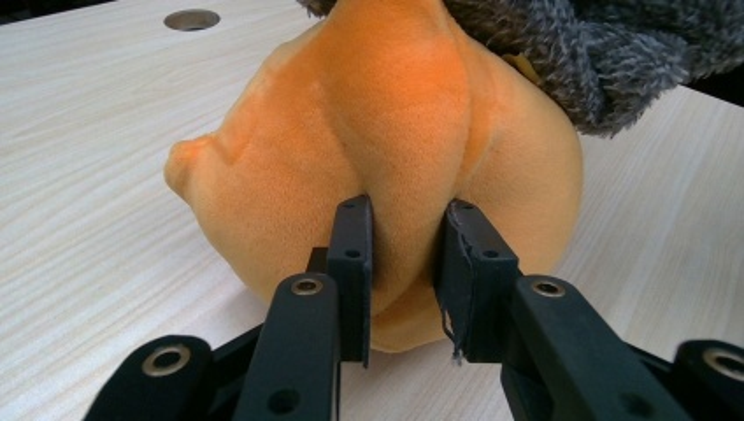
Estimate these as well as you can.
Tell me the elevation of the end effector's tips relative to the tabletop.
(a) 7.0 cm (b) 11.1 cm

(a)

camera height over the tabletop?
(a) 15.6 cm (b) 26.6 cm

(a)

